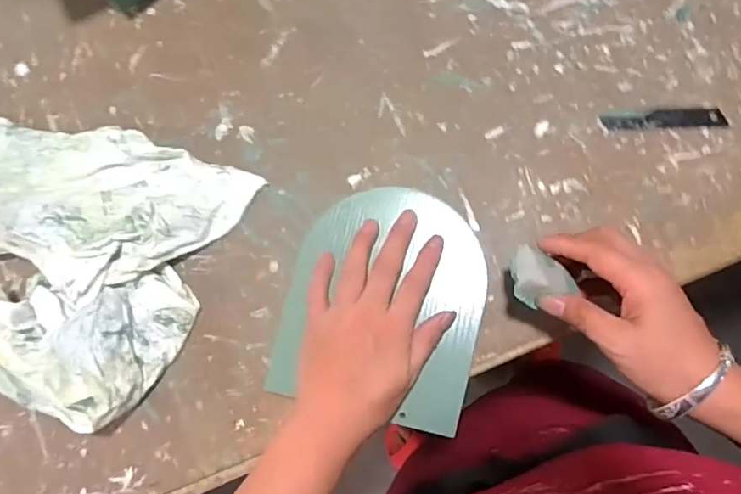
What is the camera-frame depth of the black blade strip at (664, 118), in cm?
41.7
